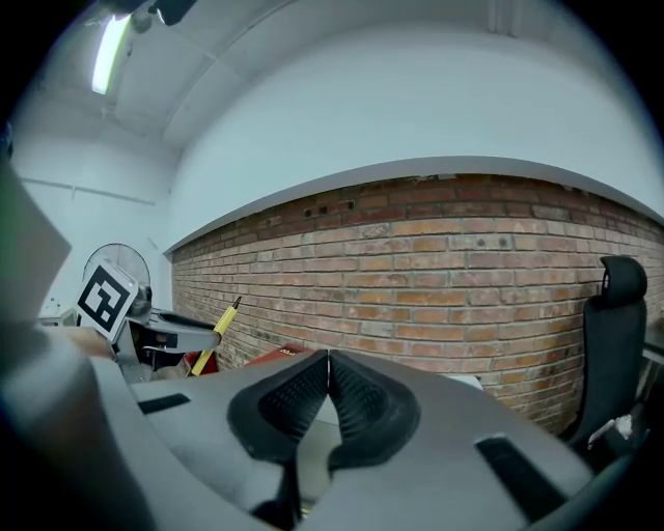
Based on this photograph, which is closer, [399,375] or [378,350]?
[399,375]

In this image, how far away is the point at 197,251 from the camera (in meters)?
1.117

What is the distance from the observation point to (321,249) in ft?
2.020

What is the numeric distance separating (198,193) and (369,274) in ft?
4.281

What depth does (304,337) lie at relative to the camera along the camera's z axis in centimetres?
62.7

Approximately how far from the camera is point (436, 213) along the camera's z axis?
1.475ft

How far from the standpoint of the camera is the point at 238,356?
2.691ft

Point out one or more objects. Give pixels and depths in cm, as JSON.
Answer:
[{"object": "knife", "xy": [225, 318], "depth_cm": 20.2}]

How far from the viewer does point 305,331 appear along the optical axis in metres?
0.626

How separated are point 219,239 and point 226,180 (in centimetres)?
42.4

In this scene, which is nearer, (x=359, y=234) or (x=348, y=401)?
(x=348, y=401)

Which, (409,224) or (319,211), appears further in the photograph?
(319,211)

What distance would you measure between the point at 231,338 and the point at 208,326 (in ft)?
2.827

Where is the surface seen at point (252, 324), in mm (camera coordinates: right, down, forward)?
(-431, 305, 762)

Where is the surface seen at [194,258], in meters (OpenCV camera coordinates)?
(-1.245, -0.077, 1.144)

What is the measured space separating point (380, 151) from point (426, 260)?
1.200 ft

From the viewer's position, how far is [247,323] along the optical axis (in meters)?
0.782

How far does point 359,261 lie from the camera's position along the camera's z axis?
21.68 inches
